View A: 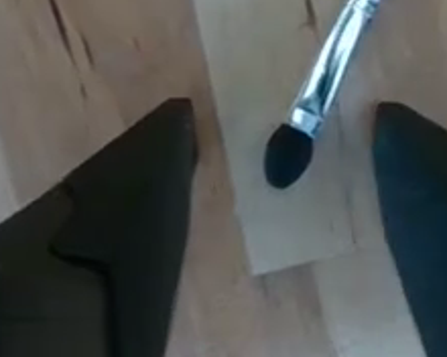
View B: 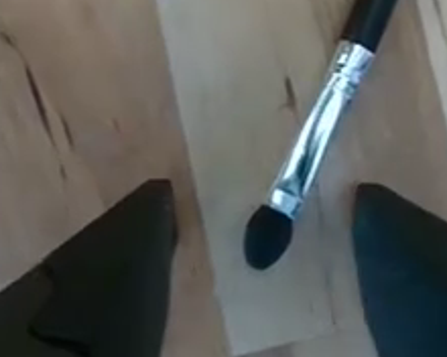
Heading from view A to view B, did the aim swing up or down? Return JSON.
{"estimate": "up"}
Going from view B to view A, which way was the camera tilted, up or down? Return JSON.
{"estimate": "down"}
